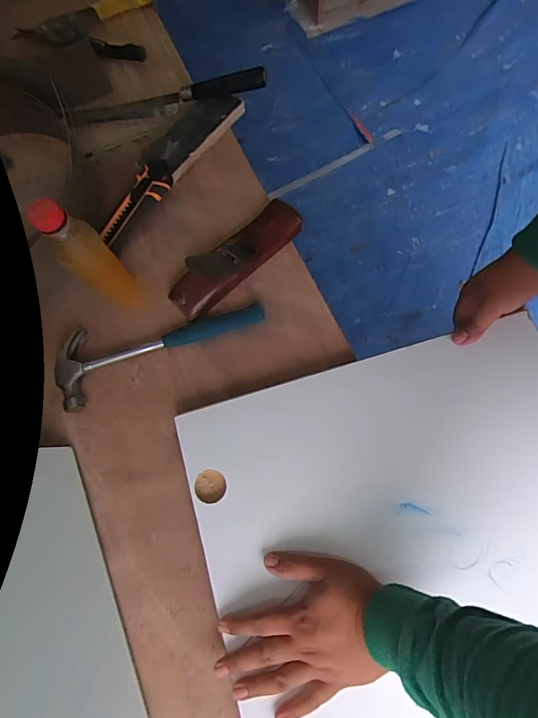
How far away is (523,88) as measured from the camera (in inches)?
52.35

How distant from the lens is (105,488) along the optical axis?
485 mm

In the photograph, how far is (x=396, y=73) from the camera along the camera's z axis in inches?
55.37

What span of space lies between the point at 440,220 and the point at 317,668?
3.995 feet

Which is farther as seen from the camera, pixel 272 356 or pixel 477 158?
pixel 477 158

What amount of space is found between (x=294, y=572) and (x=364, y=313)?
34.72 inches

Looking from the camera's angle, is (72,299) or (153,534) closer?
(153,534)

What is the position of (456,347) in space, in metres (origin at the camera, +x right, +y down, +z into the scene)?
(0.219, -0.014, 0.485)

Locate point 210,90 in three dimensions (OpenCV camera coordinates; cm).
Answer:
(-8.5, -38.9, 60.3)

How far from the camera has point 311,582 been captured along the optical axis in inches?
15.50

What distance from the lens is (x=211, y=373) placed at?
0.509 meters

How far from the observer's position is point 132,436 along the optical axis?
499 mm

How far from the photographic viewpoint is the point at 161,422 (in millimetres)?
497

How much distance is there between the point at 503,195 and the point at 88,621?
1.521 m

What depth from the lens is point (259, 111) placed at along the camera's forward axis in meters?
1.381

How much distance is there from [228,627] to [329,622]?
0.101 metres

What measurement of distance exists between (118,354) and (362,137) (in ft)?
3.952

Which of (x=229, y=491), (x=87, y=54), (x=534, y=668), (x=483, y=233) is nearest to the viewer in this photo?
(x=534, y=668)

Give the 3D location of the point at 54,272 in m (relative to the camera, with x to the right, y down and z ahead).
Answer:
(-0.279, -0.112, 0.540)

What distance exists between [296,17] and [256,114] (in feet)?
1.333

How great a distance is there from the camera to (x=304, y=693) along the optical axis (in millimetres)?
378

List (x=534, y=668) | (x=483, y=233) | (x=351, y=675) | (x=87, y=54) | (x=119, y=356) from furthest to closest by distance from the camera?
(x=483, y=233), (x=87, y=54), (x=119, y=356), (x=351, y=675), (x=534, y=668)

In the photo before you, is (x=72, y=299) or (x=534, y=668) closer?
(x=534, y=668)
